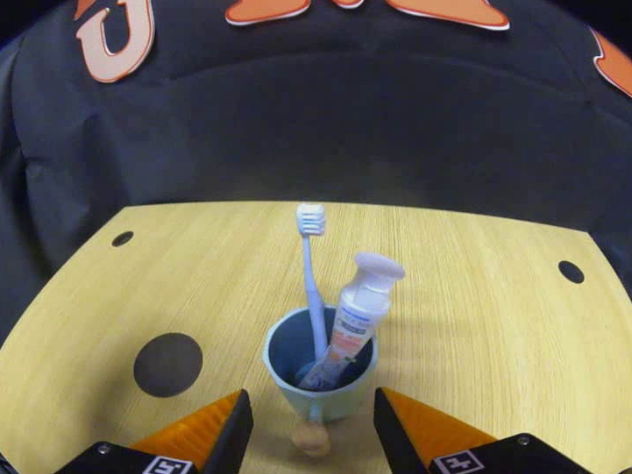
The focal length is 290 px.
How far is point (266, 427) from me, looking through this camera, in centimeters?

19 centimeters or so.

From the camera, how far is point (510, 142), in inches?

About 12 inches from the camera.

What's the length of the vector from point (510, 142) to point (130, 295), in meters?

Just about 0.64 meters.

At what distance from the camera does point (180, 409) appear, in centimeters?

Depth: 20 centimeters.

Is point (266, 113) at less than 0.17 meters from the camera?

no

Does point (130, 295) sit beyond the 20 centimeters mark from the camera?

yes

